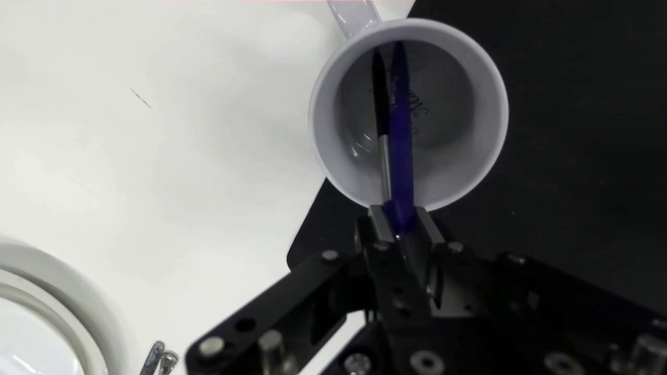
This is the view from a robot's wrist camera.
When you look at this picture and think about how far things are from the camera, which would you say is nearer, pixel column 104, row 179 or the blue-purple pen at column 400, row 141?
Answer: The blue-purple pen at column 400, row 141
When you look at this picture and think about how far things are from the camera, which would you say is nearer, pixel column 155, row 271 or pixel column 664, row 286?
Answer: Pixel column 664, row 286
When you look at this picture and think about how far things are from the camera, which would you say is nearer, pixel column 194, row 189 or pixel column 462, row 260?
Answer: Pixel column 462, row 260
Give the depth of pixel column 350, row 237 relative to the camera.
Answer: ~300mm
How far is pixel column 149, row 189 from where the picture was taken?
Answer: ~320mm
